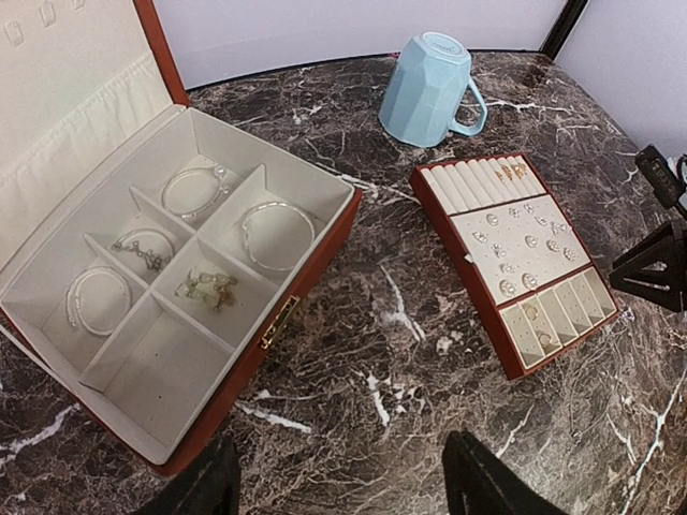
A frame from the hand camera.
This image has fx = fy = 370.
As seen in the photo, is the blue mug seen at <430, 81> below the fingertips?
No.

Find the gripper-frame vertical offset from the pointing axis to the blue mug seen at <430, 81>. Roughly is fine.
In the end effector's frame, the vertical correction needed to align with the blue mug seen at <430, 81> is 11 cm up.

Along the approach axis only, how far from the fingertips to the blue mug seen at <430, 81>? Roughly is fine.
The blue mug seen at <430, 81> is 29 cm ahead.

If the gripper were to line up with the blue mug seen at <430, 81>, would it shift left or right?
The blue mug seen at <430, 81>? right.

